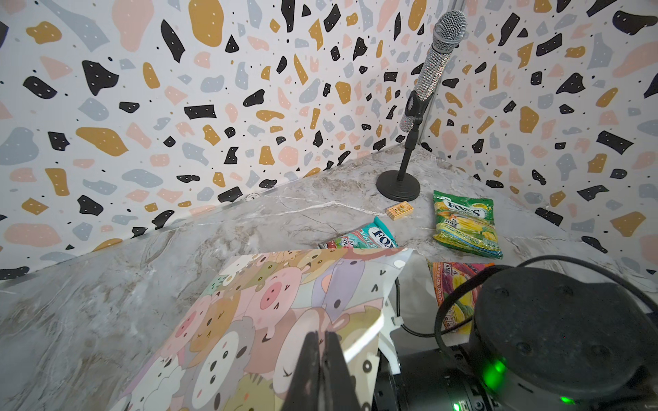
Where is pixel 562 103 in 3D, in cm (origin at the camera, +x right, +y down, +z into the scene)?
(53.9, -24.3, 52.3)

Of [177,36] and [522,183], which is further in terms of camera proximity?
[522,183]

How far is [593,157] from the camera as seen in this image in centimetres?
51.1

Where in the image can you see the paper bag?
[267,301]

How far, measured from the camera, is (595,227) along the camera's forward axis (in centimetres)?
54.2

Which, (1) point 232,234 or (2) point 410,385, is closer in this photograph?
(2) point 410,385

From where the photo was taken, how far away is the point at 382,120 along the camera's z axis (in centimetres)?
72.2

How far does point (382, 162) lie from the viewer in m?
0.71

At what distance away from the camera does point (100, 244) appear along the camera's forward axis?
47.5 cm

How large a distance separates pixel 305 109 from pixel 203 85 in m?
0.23

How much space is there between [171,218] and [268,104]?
32.6cm

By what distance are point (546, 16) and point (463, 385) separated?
2.385 ft

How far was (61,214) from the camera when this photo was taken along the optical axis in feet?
1.35

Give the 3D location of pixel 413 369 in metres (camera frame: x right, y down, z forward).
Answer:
(0.069, 0.111, 0.180)

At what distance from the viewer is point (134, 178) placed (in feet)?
1.46

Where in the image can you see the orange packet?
[450,281]

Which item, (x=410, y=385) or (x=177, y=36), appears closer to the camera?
(x=410, y=385)

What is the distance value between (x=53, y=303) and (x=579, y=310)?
0.64m

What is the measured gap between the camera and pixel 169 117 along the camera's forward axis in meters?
0.42
